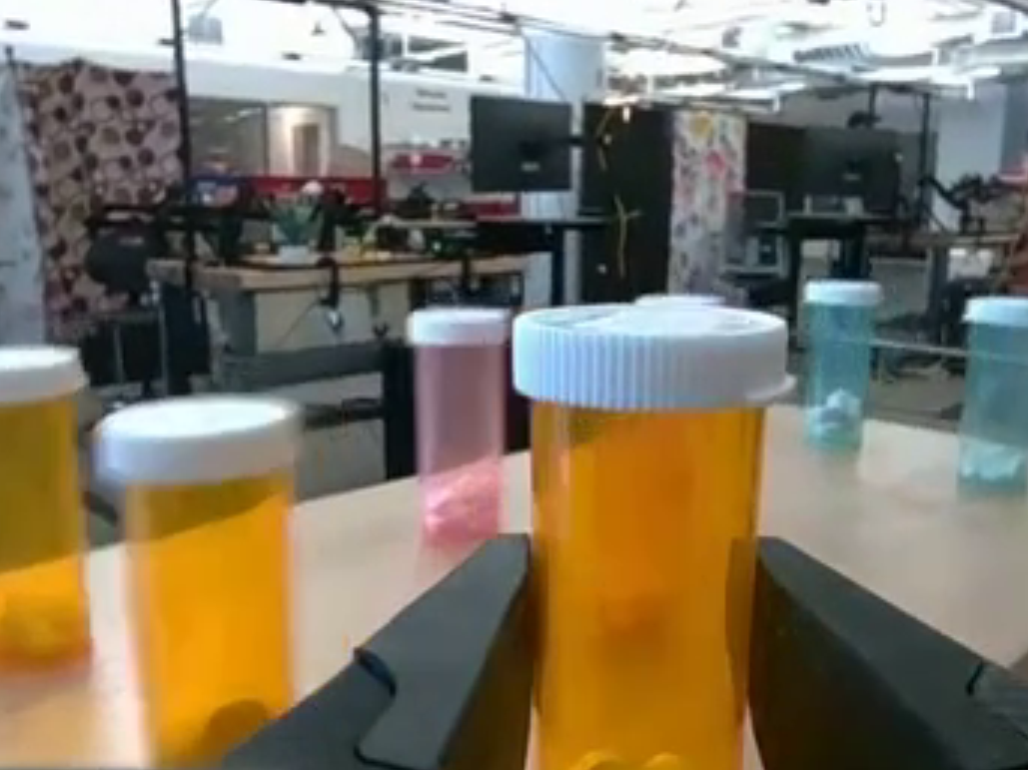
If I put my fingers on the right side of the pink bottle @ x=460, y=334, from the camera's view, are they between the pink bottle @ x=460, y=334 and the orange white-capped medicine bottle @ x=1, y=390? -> no
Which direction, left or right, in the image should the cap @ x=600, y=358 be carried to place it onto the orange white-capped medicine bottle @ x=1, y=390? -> left
